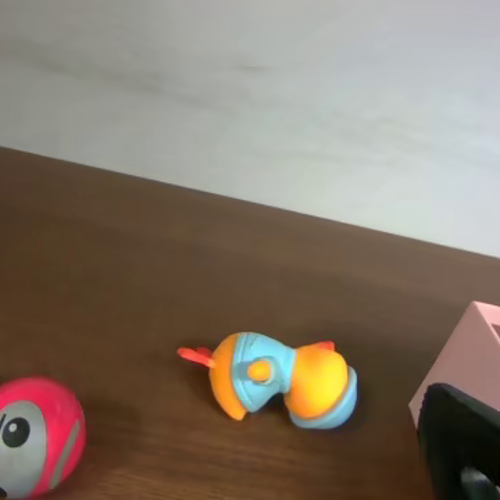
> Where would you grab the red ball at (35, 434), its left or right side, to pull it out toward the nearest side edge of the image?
left
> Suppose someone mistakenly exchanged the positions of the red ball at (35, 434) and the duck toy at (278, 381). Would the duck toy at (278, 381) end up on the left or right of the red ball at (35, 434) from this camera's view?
left
